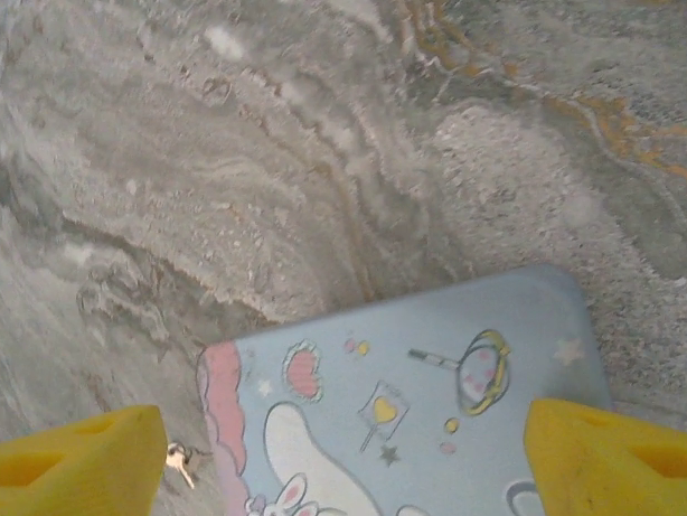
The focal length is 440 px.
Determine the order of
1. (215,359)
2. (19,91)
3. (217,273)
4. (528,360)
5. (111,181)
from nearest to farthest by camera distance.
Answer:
(528,360), (215,359), (217,273), (111,181), (19,91)

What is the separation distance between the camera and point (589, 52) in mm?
157

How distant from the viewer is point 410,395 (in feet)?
0.389

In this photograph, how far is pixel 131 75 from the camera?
0.281m

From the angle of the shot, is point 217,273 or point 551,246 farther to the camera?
point 217,273

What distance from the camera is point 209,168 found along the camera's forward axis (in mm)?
252

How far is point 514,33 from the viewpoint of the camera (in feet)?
0.552

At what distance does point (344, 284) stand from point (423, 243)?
0.045 m

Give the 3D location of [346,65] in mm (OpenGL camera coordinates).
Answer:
(1, 90, -205)

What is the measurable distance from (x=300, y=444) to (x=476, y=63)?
0.519 feet

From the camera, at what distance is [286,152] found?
0.225 metres

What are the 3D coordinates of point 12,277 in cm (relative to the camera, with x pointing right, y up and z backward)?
(-28.9, -1.7, -37.6)

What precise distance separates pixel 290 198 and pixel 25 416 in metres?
0.344

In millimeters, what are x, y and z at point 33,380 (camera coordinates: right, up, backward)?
(-267, -105, -370)

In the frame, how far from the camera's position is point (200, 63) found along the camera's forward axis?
25.0 cm

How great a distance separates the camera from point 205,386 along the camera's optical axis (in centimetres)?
15.8

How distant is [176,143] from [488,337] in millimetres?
227

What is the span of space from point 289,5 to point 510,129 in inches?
5.09

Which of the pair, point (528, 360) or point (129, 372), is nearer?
point (528, 360)

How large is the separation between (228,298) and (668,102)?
218 mm

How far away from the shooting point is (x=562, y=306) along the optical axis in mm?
98

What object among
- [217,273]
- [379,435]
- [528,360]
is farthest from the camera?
[217,273]

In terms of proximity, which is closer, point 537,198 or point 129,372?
point 537,198
